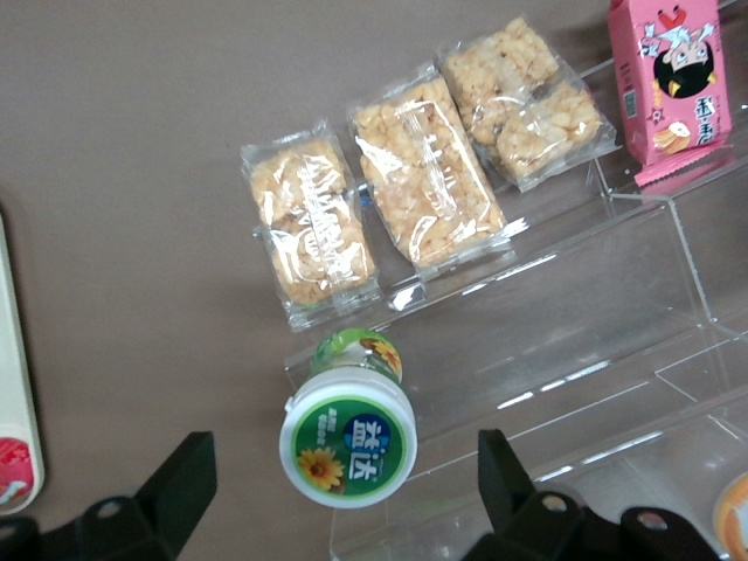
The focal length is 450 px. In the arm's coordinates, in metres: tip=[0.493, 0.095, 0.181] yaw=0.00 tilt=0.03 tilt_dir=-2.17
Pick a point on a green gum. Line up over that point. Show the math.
Green gum: at (347, 435)
Where the gripper would land: (354, 412)
Offset right in the image ≈ -0.003 m
Offset up in the image ≈ -0.010 m
Image right, in the arm's axes = (cos(yaw), sin(yaw)) = (cos(0.00), sin(0.00)) = (1.000, 0.000)
Image up, in the arm's axes = (-sin(yaw), cos(yaw)) = (0.000, 1.000)
Move = offset right × image right + offset up × image up = -0.003 × (1.000, 0.000) + (-0.010) × (0.000, 1.000) = (-0.003, -0.010) m
New position = tip + move = (0.493, 0.095) + (-0.003, -0.010) = (0.490, 0.085) m
Length of the move = √((-0.003)² + (-0.010)²) = 0.010 m
Already lined up (within 0.02 m)? 0.010 < 0.02, so yes
